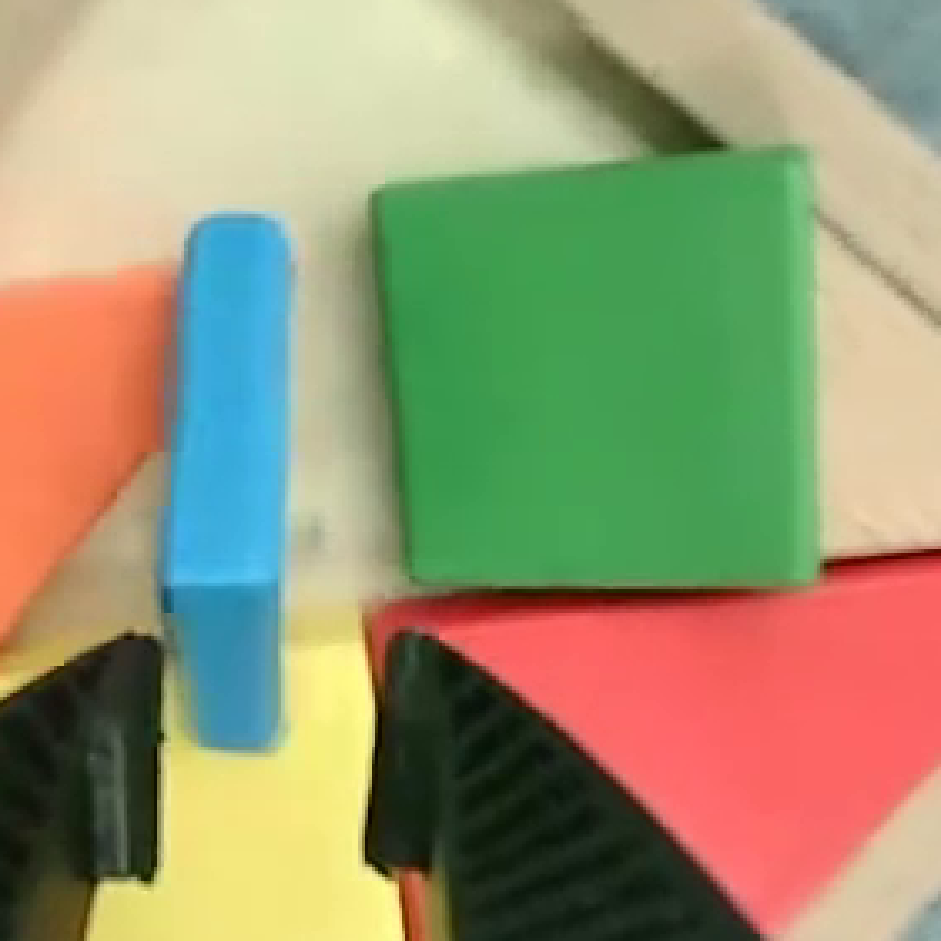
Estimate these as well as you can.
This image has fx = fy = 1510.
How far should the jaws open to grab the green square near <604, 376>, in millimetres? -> roughly 35 millimetres
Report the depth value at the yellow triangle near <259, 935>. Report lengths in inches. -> roughly 5.6 inches
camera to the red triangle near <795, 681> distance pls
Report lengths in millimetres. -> roughly 135 millimetres
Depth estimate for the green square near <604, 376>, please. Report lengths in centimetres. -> roughly 12.5 centimetres
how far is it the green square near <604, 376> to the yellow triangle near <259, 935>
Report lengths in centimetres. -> roughly 6.3 centimetres
